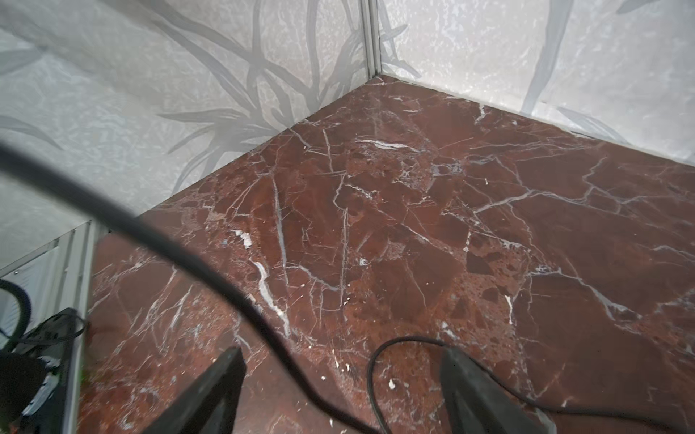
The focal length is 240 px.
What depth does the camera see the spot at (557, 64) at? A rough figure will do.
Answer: 37 cm
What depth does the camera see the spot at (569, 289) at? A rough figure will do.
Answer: 24 cm
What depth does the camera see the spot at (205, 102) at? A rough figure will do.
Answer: 51 cm
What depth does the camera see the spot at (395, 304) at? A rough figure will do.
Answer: 26 cm
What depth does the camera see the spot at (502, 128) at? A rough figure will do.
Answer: 40 cm
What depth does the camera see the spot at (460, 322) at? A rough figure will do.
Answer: 24 cm
